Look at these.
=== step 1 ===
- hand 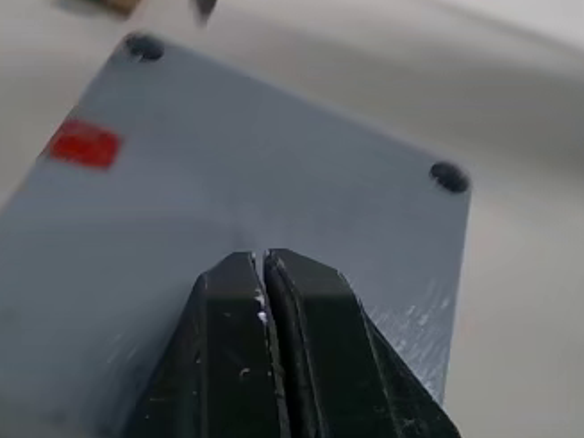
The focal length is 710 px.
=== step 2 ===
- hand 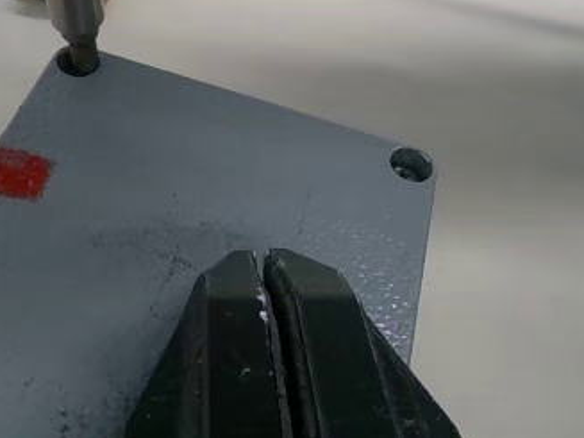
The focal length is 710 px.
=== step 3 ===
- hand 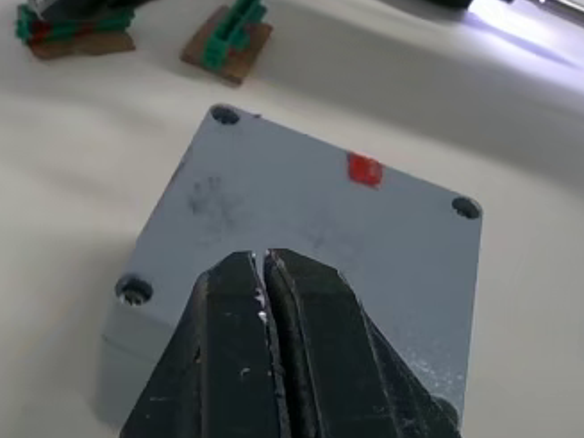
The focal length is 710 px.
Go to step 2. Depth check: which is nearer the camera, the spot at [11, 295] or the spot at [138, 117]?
The spot at [11, 295]

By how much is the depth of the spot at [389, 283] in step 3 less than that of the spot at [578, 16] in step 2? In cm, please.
8.2 centimetres

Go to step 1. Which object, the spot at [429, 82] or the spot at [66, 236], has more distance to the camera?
The spot at [429, 82]

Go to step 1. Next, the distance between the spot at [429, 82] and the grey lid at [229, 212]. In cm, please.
14.3 centimetres

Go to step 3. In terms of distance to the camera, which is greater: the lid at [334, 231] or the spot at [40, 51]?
The spot at [40, 51]

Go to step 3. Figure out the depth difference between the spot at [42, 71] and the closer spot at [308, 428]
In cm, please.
19.1 centimetres

